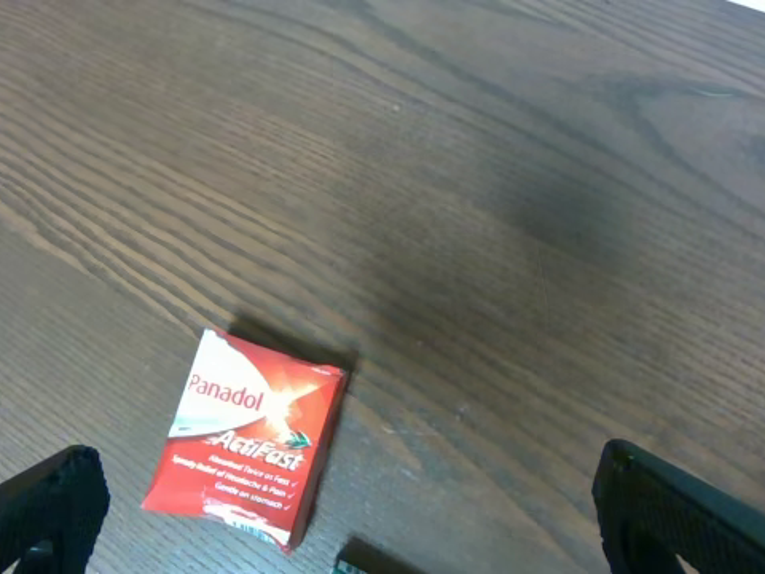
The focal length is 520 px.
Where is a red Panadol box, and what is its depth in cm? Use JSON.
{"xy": [239, 469], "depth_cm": 22.6}
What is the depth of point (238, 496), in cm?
22.3
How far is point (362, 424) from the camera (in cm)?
26.4
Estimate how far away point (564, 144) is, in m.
0.306
